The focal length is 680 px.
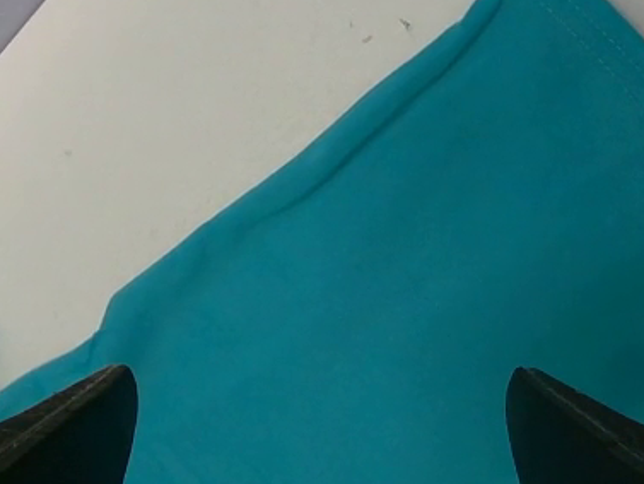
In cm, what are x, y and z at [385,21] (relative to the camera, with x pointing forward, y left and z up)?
(28.3, -2.6, 9.0)

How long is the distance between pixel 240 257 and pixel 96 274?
89 millimetres

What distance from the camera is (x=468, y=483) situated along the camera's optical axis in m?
0.239

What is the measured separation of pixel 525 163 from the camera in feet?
0.809

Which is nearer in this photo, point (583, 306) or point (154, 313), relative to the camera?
point (583, 306)

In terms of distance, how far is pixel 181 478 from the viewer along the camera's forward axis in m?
0.301

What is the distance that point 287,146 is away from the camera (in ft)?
0.974

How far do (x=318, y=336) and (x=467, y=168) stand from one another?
0.294 feet

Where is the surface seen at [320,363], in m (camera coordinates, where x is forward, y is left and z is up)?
(0.275, 0.001, -0.050)

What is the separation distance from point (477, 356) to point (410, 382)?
28 mm

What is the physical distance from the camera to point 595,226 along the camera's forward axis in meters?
0.232

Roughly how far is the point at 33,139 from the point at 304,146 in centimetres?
17.6

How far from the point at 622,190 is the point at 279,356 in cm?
14.8

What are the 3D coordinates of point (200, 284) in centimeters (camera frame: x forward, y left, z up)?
(30.9, 5.6, -2.0)

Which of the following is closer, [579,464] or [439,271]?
[579,464]

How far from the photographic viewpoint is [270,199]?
0.975ft

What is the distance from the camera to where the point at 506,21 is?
0.845 ft

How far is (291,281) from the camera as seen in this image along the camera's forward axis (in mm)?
286

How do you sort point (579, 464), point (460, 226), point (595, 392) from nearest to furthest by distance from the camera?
point (579, 464) → point (595, 392) → point (460, 226)

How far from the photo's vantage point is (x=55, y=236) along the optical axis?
35.9 cm

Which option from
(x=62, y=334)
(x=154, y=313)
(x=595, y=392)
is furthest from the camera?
(x=62, y=334)

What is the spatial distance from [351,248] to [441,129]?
5.9cm

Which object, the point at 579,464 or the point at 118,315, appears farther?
the point at 118,315
